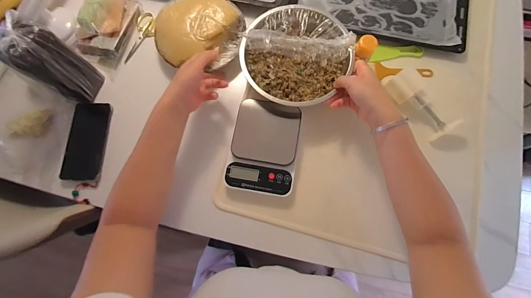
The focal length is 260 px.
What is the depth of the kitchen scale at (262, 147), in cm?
50.7
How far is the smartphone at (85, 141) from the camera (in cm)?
53.2
